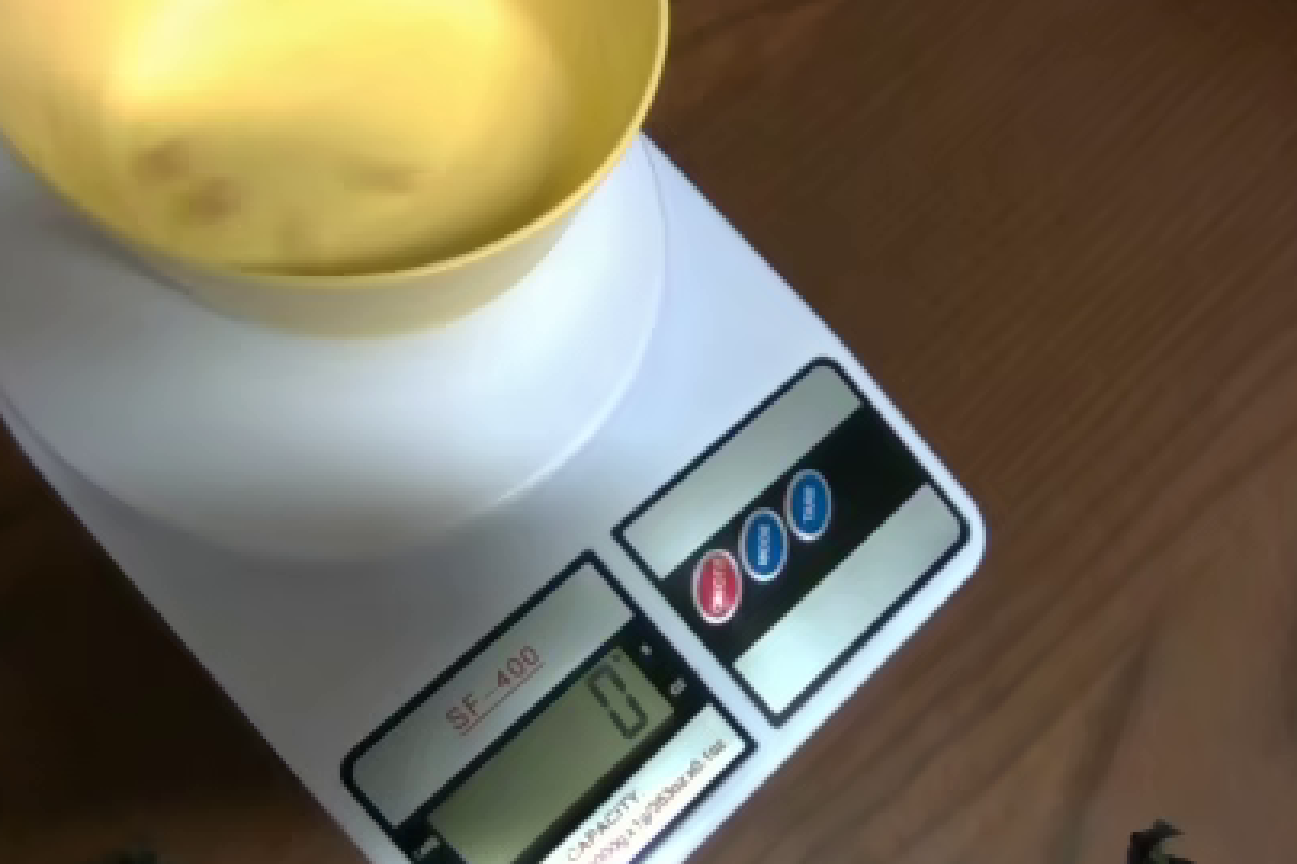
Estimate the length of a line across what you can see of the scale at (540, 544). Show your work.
Physical span ~ 15.0 cm
Edge pixels: (182, 637), (693, 187)
Span in pixels = sqrt((693 - 182)**2 + (637 - 187)**2) = 681 px
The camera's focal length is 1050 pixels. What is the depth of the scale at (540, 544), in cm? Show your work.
Distance = focal length * physical span / span in pixels = 1050 * 15.0 / 681 = 23.1 cm
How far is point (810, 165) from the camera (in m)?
0.281
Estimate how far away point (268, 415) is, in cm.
20.2
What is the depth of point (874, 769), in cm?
23.9
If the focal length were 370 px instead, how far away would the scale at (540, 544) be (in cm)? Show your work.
Distance = focal length * physical span / span in pixels = 370 * 15.0 / 681 = 8.1 cm
